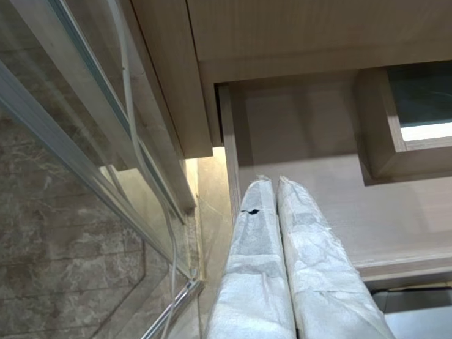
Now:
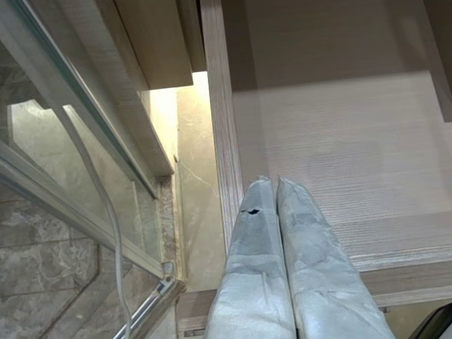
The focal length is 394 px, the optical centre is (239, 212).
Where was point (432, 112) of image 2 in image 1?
[358, 180]
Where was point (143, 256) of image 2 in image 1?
[177, 263]
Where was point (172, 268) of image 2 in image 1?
[196, 272]
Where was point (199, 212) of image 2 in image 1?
[213, 232]
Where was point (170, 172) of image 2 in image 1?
[194, 205]
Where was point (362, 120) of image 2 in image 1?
[316, 184]
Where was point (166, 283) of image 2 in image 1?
[192, 282]
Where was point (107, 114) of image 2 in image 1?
[166, 181]
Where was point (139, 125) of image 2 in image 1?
[179, 182]
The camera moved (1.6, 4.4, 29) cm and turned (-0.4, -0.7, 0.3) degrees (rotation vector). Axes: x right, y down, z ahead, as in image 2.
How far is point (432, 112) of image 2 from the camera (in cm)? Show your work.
Same point in image 1: (358, 180)
Lens distortion: small
With the camera's turn undone = (358, 180) rotated by (0.4, 0.7, -0.3) degrees = (363, 176)
Parallax in x = 363 - 432 = -69 px
Pixels from centre = 363 - 239 = 124 px
Depth = (focal length * move right - pixels from centre * move ahead) / parallax = (394 * 1.6 - 124 * 29) / (-69) = (630.4 - 3596) / (-69) = -2965.6 / (-69) = 43.0 cm
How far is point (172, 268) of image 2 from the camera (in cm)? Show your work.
Same point in image 1: (196, 272)
Lens distortion: small
With the camera's turn undone = (196, 272) rotated by (0.4, 0.7, -0.3) degrees = (201, 269)
Parallax in x = 201 - 172 = 29 px
Pixels from centre = 201 - 239 = -38 px
Depth = (focal length * move right - pixels from centre * move ahead) / parallax = (394 * 1.6 - (-38) * 29) / 29 = (630.4 - (-1102)) / 29 = 1732.4 / 29 = 59.7 cm
